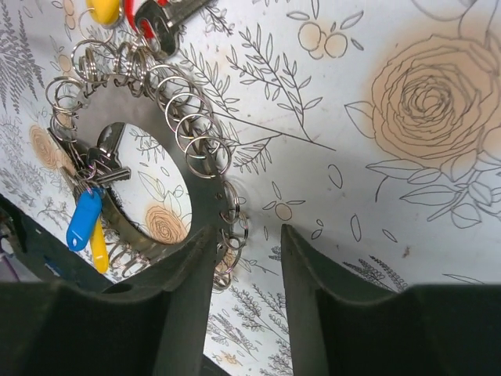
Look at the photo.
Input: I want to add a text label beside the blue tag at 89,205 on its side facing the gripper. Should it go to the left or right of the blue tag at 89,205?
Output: right
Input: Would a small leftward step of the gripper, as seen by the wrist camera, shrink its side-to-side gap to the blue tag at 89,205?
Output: yes
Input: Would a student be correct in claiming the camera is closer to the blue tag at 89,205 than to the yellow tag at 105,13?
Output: no
